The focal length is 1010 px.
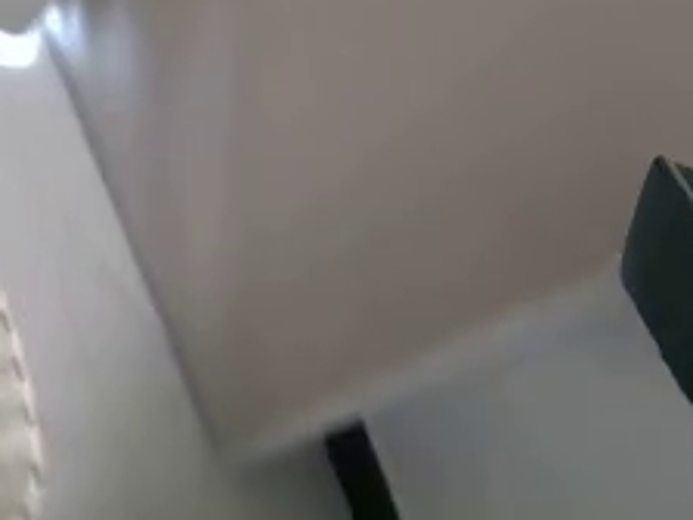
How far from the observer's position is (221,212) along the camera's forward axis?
140.1 centimetres

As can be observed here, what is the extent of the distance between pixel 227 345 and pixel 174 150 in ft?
0.955

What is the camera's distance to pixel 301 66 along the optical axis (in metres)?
1.279

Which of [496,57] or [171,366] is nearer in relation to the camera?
[496,57]

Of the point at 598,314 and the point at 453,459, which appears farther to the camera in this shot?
the point at 453,459

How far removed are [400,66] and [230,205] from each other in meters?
0.332

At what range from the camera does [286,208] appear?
1333 millimetres

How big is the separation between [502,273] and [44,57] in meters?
0.783

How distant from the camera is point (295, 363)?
4.502 ft

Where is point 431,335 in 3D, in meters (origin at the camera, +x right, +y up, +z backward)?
(0.094, -0.089, -1.241)

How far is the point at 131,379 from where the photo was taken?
1430 mm

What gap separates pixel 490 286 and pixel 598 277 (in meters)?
0.128

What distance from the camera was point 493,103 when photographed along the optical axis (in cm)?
114.1

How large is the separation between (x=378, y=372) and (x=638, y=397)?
11.81 inches

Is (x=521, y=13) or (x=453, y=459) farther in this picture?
(x=453, y=459)

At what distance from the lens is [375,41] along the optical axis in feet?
3.970

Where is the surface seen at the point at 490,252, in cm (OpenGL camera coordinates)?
(15.5, 1.1, -117.4)

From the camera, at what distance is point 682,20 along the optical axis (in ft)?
3.291

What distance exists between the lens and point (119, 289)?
1.459m

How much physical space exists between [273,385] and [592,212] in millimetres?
519

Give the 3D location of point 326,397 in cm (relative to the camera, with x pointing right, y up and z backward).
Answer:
(-3.4, -18.0, -134.9)
